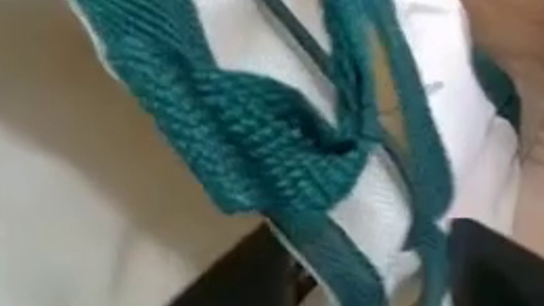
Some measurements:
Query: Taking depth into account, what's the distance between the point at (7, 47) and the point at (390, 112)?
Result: 6.5 in.
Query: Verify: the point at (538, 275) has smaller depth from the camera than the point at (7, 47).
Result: Yes.
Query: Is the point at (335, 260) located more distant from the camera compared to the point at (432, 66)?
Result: No.
